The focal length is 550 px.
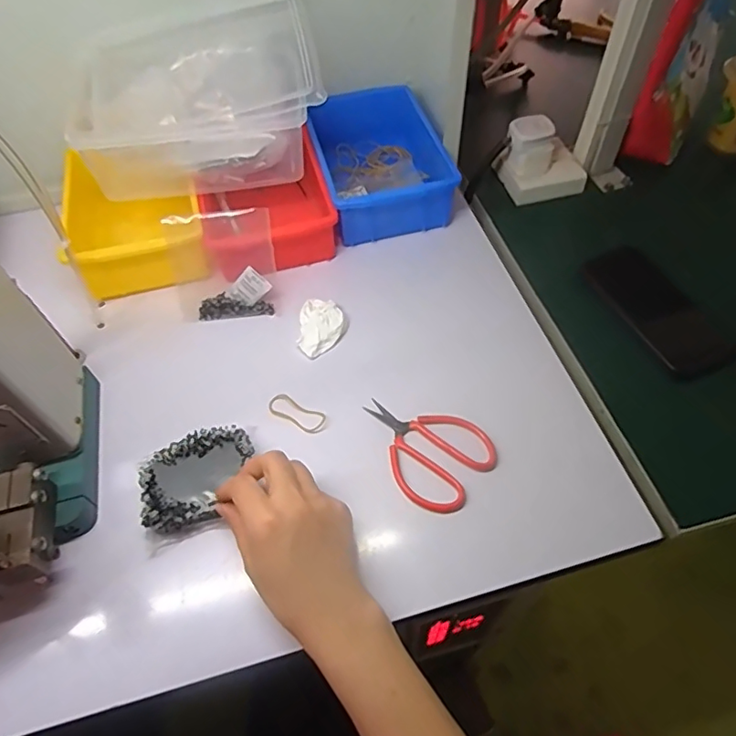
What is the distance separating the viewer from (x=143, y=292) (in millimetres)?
575

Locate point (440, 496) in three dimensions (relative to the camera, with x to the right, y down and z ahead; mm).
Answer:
(57, 101, 437)

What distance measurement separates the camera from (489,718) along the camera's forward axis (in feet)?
3.213

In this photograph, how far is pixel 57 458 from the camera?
43.6 cm

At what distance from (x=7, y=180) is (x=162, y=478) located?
45.7cm

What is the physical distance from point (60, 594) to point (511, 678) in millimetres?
927

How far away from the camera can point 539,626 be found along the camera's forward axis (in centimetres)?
113.8

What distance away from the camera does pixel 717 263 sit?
3.049ft

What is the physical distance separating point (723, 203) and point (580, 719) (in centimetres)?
91.1

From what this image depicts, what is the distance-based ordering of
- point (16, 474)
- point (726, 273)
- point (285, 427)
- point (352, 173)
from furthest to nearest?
1. point (726, 273)
2. point (352, 173)
3. point (285, 427)
4. point (16, 474)

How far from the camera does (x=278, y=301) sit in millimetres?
564

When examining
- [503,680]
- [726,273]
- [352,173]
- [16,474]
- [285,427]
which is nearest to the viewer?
[16,474]

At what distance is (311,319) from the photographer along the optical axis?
0.528m

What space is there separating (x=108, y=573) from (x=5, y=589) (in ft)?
0.254

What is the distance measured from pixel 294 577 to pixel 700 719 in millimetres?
1077

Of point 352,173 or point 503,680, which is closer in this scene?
point 352,173

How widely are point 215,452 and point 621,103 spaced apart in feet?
1.929

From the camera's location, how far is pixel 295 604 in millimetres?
348

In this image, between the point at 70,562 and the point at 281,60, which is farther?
the point at 281,60

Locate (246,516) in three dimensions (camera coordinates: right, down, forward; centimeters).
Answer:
(-8.3, 10.1, 37.4)

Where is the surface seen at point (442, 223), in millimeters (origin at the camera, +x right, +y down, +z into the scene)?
(82, -160, 614)

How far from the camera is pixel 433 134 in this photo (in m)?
0.674

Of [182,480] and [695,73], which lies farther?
[695,73]
